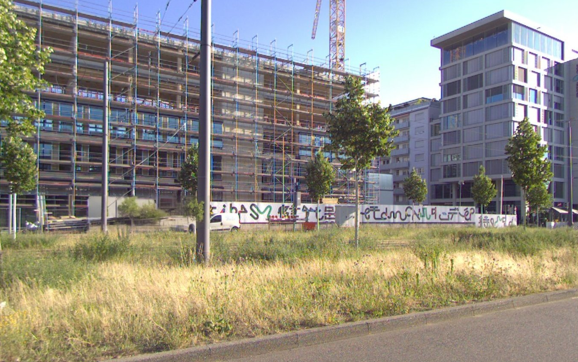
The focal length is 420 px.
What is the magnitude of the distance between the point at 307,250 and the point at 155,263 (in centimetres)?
436

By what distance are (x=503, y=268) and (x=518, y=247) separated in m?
5.00

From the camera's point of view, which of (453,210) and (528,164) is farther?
(453,210)

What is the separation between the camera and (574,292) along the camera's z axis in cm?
782

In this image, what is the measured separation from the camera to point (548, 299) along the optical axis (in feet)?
23.4

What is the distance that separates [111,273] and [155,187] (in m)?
38.3

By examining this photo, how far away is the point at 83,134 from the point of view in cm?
4150

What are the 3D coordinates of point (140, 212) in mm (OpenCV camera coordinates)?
(-13519, 2768, 37493)

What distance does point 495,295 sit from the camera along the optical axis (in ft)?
22.8

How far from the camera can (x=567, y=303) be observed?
703cm

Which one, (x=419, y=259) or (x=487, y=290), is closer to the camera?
(x=487, y=290)

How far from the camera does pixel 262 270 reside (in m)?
9.03

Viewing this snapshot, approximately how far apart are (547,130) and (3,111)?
3625 inches

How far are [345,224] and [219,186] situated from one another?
1984 cm

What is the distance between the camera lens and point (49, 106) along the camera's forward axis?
39.8m

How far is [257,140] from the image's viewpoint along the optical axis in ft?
173

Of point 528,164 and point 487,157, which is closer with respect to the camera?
point 528,164

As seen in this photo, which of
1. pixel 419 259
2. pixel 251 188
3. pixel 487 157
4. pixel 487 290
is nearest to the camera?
pixel 487 290

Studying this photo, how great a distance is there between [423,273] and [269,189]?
141 feet

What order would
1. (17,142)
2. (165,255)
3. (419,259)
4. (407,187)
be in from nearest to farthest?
(419,259) < (165,255) < (17,142) < (407,187)

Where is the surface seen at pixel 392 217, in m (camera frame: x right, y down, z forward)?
(12.49, 4.38, 52.38)

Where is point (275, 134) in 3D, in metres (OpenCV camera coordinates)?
(-1.94, -6.17, 58.87)

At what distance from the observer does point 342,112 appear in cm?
1338
